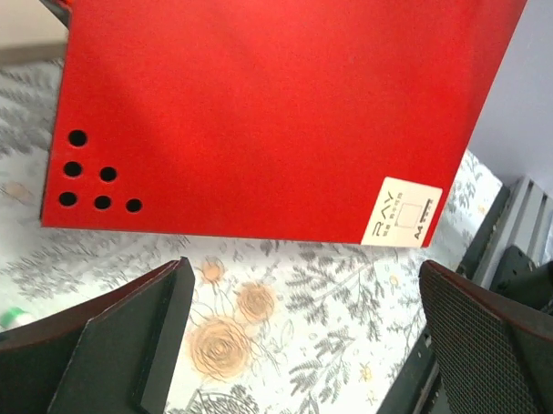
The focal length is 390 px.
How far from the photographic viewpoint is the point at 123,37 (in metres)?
0.183

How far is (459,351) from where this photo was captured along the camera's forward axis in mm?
103

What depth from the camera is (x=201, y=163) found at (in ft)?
0.725

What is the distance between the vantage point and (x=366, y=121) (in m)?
0.269

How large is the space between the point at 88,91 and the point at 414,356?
29.4 centimetres

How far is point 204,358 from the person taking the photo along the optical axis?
0.802ft

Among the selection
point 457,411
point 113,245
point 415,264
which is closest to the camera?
point 457,411

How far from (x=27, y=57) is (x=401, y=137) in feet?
0.969

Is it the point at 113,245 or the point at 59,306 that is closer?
the point at 59,306

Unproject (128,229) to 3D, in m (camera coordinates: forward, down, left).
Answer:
(0.211, 0.012, 0.077)

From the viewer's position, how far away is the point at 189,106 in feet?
0.680

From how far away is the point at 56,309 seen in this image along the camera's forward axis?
22.9cm

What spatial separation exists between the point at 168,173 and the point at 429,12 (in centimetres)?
20.4

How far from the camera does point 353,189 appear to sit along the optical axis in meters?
0.285

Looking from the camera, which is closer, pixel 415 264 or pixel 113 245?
pixel 113 245

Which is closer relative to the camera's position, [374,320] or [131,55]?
[131,55]

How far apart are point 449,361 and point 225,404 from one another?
6.46 inches

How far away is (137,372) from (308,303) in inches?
8.14

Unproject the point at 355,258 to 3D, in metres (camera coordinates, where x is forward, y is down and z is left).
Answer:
(0.346, 0.047, -0.071)

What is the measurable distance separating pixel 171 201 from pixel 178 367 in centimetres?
10.0

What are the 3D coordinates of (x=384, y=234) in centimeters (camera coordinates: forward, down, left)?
(32.1, 2.3, -9.1)

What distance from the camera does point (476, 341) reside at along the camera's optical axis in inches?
3.63

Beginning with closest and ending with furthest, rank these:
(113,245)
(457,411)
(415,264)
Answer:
(457,411), (113,245), (415,264)
